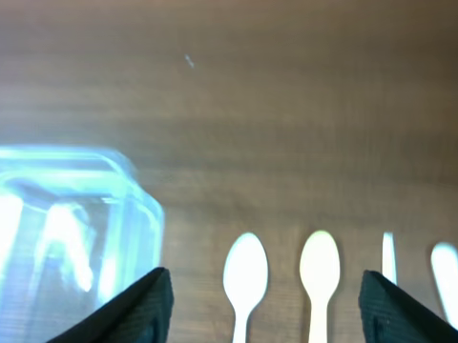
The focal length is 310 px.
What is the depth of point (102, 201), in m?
0.296
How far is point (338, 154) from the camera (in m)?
0.306
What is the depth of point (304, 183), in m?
0.297
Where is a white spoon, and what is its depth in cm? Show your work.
Pixel: (245, 270)
Opposite edges: (224, 287), (265, 287)
Size in the image = 265 − 224 = 41 px
Actual size ≈ 3.5 cm
Depth = focal length × actual size / size in the image = 310 × 3.5 / 41 = 26.5 cm
